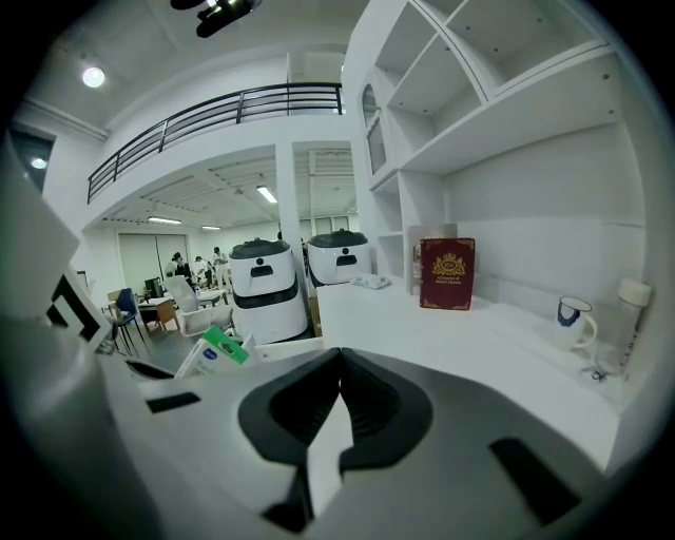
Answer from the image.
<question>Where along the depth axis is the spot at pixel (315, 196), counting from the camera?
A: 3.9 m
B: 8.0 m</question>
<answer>A</answer>
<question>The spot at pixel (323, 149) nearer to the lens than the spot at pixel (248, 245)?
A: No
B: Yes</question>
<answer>A</answer>
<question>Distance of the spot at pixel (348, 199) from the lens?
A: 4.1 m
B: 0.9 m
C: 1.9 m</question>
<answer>A</answer>
